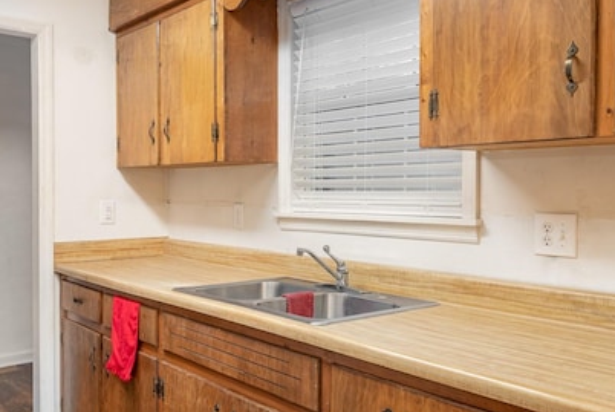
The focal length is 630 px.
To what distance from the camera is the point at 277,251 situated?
8.68 feet

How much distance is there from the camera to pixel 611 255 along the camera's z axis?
5.22 ft

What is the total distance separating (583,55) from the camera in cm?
131

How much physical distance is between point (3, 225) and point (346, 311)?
2999 mm

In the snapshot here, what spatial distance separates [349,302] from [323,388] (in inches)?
25.4

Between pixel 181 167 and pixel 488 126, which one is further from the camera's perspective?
pixel 181 167

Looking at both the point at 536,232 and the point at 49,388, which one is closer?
the point at 536,232

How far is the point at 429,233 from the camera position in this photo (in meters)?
2.05

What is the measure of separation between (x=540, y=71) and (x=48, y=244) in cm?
246

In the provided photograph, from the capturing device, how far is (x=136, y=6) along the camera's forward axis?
2975 mm

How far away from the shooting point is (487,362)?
1.25 meters

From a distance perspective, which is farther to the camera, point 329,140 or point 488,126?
point 329,140

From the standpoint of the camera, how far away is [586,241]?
1.64 metres

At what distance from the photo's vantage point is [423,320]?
1.65 metres

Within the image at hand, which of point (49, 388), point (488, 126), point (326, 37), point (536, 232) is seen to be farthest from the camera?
point (49, 388)

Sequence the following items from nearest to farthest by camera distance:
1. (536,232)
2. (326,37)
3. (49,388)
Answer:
(536,232), (326,37), (49,388)

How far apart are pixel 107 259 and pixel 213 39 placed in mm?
1311

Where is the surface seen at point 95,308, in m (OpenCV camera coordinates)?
(-0.89, 0.43, 2.63)

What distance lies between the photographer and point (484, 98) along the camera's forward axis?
4.89ft

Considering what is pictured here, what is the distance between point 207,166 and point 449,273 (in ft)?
4.82

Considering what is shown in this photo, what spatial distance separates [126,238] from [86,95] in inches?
29.5

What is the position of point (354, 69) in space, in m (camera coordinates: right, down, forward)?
(0.18, -0.51, 2.37)

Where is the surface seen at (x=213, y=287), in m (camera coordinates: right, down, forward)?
(-0.34, 0.29, 2.25)
